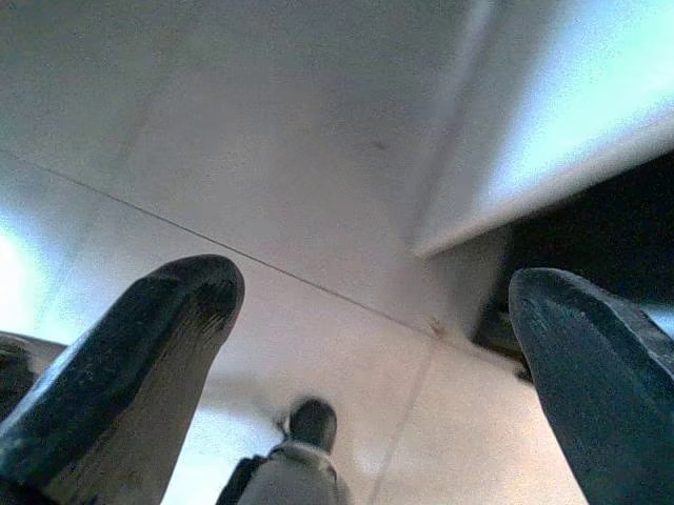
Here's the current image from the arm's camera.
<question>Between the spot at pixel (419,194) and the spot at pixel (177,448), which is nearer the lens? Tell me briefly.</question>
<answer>Closer: the spot at pixel (177,448)</answer>
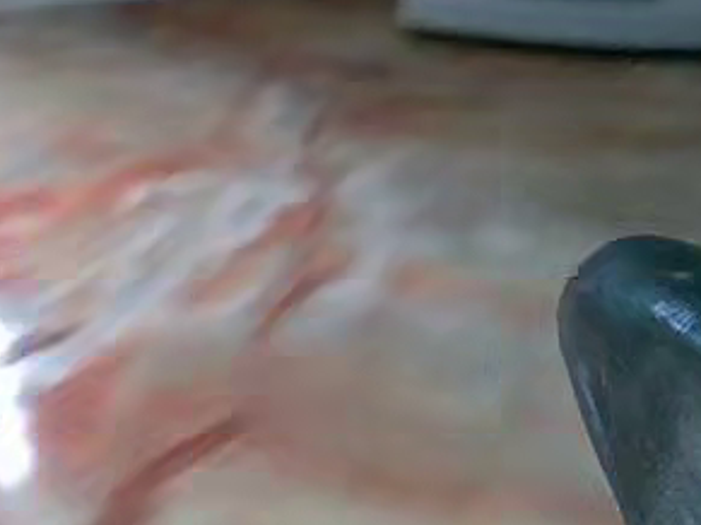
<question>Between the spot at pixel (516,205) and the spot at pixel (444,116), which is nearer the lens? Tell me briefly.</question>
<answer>Closer: the spot at pixel (516,205)</answer>
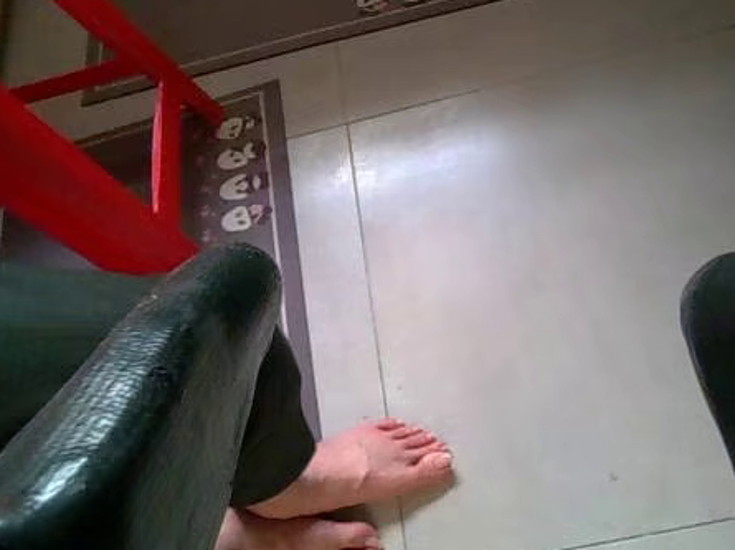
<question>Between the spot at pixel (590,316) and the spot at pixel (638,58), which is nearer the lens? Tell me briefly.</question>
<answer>Closer: the spot at pixel (590,316)</answer>
